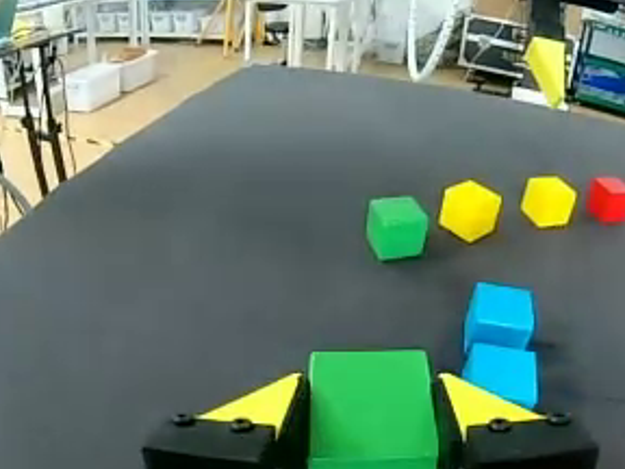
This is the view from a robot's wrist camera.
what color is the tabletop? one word Black
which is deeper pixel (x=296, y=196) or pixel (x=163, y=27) pixel (x=163, y=27)
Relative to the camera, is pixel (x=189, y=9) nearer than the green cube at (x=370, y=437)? no
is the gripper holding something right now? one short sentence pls Yes, it has a block between its fingers.
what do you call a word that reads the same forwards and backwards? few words A palindrome
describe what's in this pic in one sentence A gripper with yellow-tipped fingers holds a green cube over a dark table with green, yellow, red and blue blocks on it, and there are white bins and furniture in the background.
